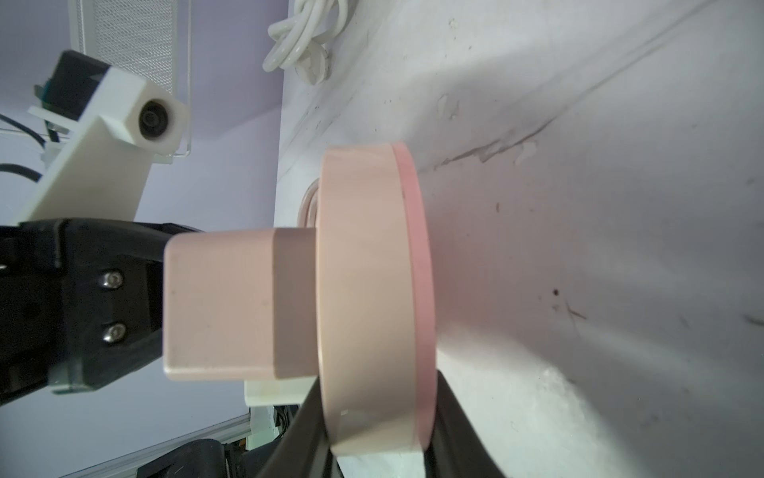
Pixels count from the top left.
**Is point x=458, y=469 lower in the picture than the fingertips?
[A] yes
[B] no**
[A]

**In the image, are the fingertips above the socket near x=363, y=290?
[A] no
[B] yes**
[A]

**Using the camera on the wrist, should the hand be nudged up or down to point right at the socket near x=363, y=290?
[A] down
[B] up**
[B]

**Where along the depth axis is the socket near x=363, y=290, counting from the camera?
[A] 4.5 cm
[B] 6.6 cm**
[B]

